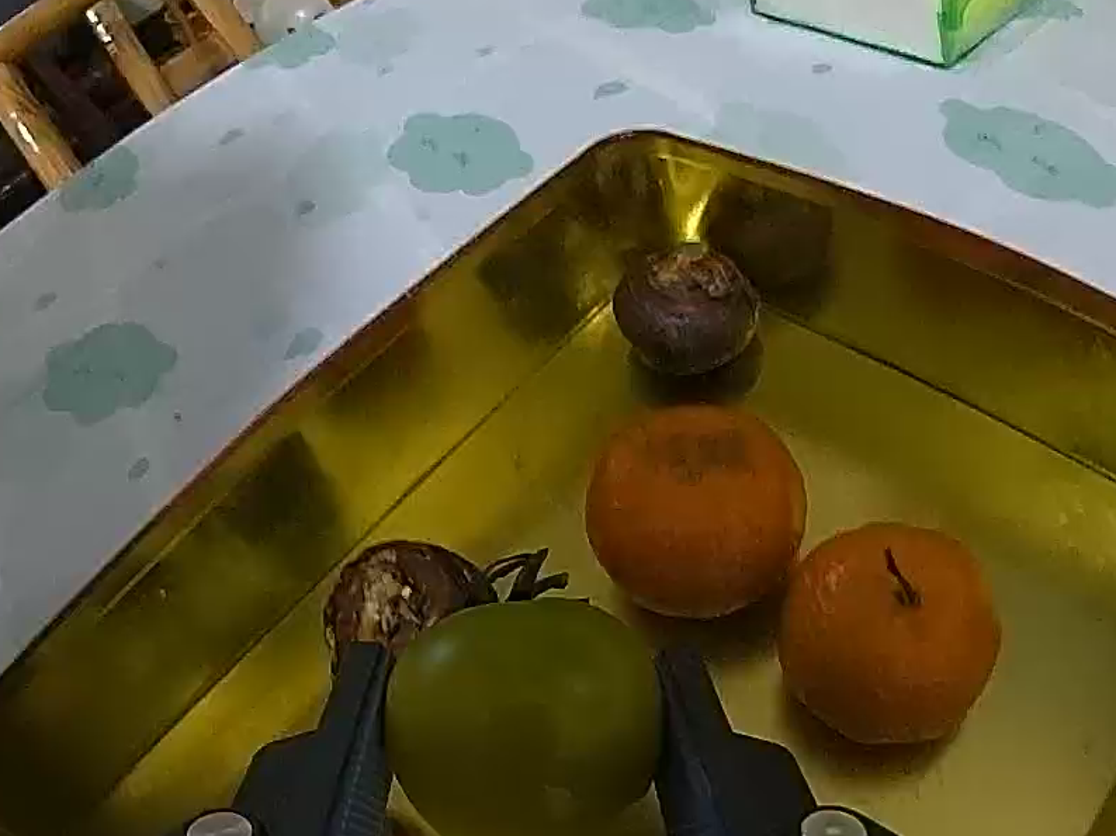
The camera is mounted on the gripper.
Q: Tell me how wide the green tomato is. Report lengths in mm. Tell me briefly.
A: About 36 millimetres across.
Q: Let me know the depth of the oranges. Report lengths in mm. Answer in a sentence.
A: The depth is 125 millimetres.
